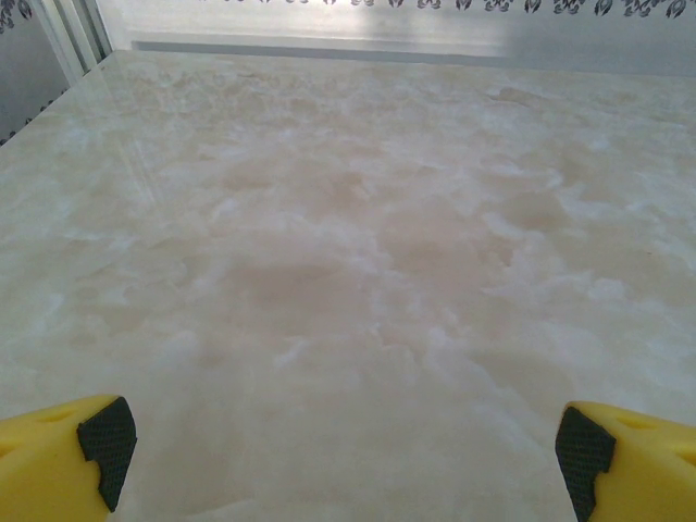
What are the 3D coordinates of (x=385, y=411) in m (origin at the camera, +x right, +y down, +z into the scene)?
(0.017, 0.056, 0.164)

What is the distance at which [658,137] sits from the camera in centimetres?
30.0

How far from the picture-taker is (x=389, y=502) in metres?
0.142

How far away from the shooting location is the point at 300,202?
25.0 cm

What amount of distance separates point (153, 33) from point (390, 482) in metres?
0.456

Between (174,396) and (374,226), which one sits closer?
(174,396)

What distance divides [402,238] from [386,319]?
0.054 m

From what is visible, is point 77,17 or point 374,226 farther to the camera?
point 77,17

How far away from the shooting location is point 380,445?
15.5 cm

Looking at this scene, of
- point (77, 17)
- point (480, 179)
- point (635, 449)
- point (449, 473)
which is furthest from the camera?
point (77, 17)

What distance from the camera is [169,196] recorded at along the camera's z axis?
25.4 centimetres

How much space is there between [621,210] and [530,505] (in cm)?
18.2

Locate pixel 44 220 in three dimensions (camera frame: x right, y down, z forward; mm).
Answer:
(-168, -25, 240)

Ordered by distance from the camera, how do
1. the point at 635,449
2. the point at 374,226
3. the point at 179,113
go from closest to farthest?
the point at 635,449
the point at 374,226
the point at 179,113

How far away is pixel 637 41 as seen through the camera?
0.381 m

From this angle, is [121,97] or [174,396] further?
[121,97]

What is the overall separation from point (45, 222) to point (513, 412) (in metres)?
0.258

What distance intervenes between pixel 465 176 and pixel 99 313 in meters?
0.217

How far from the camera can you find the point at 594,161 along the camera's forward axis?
27.9cm

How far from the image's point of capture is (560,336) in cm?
18.7

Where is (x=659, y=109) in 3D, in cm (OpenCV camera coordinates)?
(24.7, -12.0, 32.7)

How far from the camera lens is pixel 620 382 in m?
0.172

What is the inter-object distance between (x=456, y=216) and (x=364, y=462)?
144 millimetres
